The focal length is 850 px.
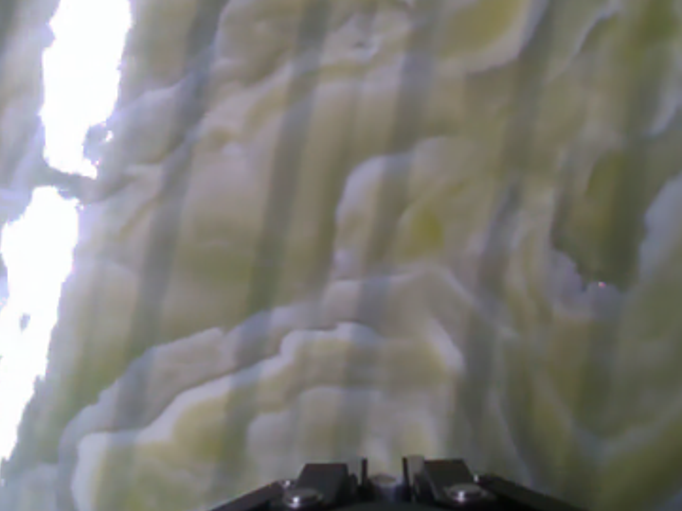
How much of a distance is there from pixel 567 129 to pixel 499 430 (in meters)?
0.101

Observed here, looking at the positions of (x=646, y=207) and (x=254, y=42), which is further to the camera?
(x=254, y=42)

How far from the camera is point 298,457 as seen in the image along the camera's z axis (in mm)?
287

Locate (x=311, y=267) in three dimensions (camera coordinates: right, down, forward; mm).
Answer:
(-10, 4, 290)

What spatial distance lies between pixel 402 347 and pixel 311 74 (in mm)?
98

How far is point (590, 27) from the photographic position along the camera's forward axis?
27.5cm

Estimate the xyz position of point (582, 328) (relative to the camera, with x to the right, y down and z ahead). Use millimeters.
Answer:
(78, 24, 272)

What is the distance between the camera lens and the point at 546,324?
0.899 ft

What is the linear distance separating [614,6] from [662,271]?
0.288 feet

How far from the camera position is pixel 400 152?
0.285 meters

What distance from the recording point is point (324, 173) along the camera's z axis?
0.290 m

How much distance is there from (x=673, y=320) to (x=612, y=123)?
0.217ft

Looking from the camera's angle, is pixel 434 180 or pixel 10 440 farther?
pixel 10 440

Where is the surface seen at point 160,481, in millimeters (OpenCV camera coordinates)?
(-61, 76, 297)

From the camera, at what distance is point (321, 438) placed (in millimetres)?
287

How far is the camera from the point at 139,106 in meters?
0.304

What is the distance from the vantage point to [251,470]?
0.289 meters

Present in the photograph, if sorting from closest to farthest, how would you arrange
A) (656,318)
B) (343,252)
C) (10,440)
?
(656,318) → (343,252) → (10,440)

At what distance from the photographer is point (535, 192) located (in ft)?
0.906

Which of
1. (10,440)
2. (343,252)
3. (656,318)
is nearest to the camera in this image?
(656,318)

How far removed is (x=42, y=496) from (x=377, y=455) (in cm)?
11.7

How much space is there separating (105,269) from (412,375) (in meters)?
0.113
